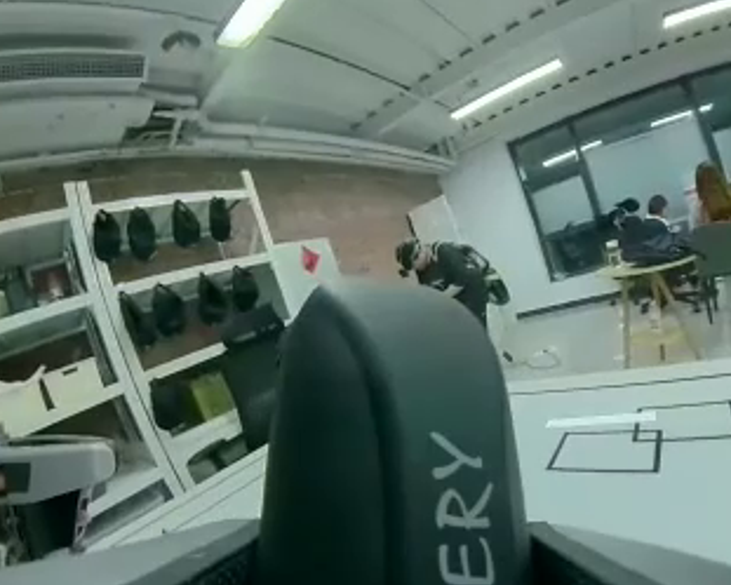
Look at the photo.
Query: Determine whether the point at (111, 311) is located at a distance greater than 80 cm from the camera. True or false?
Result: True
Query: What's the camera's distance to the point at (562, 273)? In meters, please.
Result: 4.740 m
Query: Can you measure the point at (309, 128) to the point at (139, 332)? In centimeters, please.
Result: 297.1 cm
